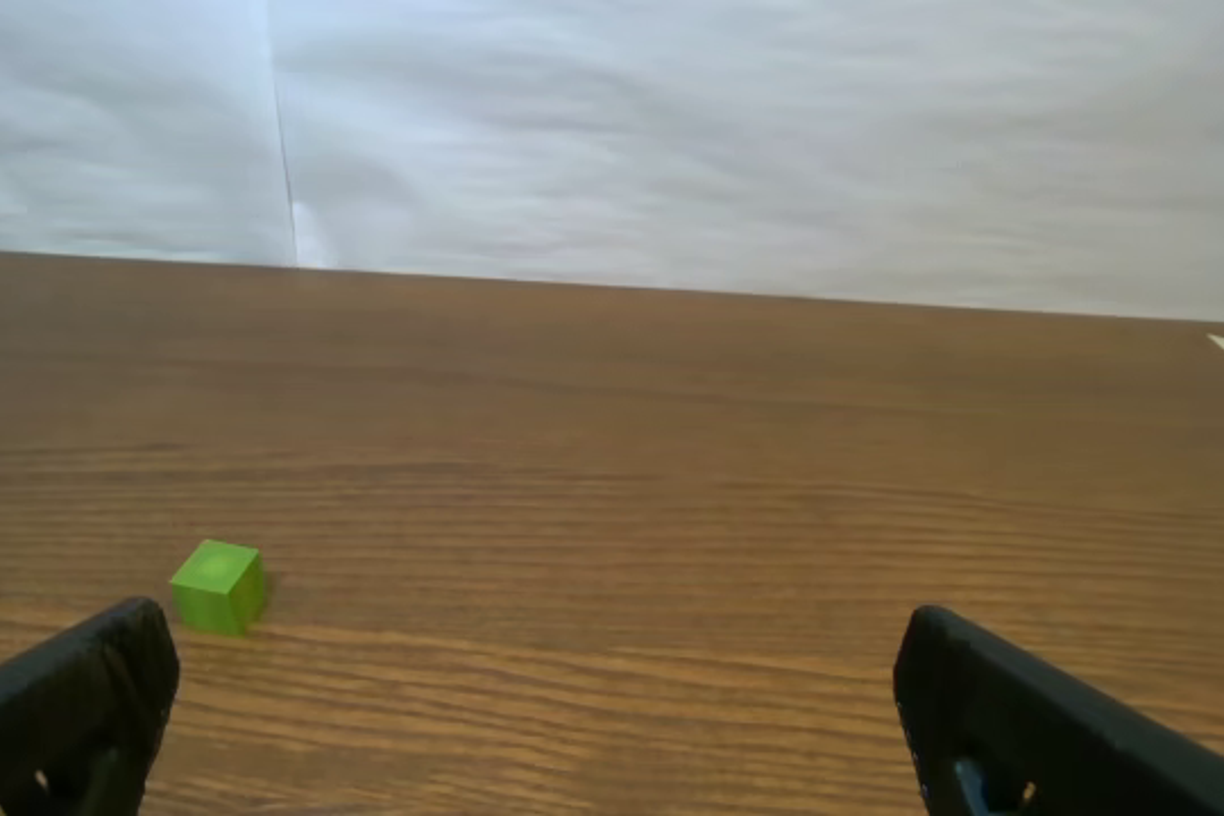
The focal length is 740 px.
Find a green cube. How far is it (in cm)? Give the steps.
Pixel: (214, 581)
Opposite edges: (174, 578), (265, 596)
Apparent span = sqrt((265 - 174)^2 + (596 - 578)^2) = 93 px
Real span ≈ 3.7 cm
Distance = focal length * real span / apparent span = 740 * 3.7 / 93 = 29.4 cm
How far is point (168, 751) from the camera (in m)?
0.26
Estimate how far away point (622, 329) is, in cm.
56.3
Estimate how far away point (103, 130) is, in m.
0.59
